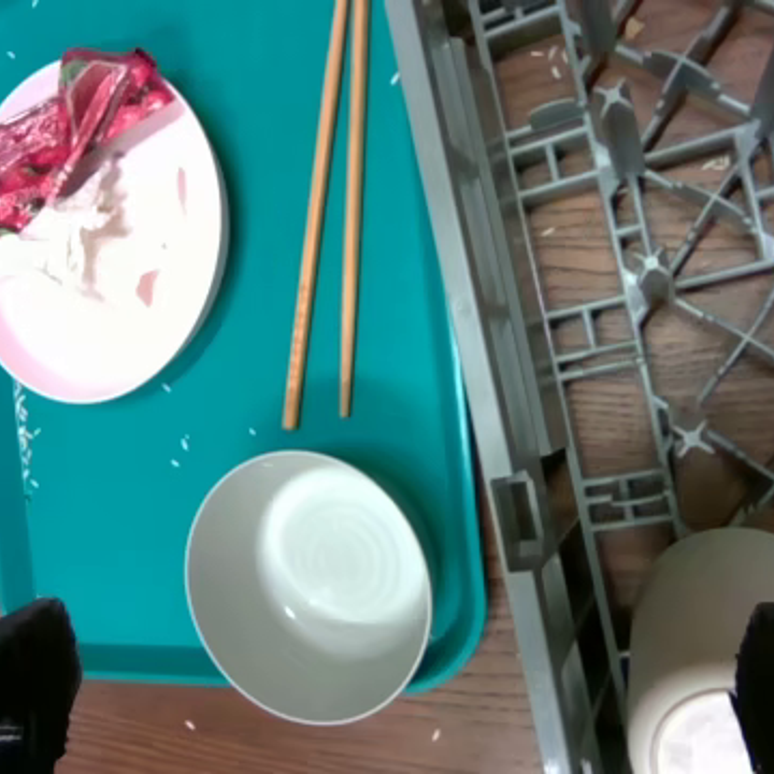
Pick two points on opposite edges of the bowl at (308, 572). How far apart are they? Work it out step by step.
Actual size ~ 11.2 cm
Edge pixels: (188, 588), (431, 588)
Size in the image = 431 - 188 = 243 px
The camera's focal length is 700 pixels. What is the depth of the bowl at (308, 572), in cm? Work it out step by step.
Distance from the camera = focal length * actual size / size in the image = 700 * 11.2 / 243 = 32.3 cm
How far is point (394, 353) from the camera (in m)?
0.33
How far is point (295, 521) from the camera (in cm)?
34.4
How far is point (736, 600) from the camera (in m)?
0.20
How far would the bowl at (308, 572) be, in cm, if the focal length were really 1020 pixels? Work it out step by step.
Distance from the camera = focal length * actual size / size in the image = 1020 * 11.2 / 243 = 47.0 cm
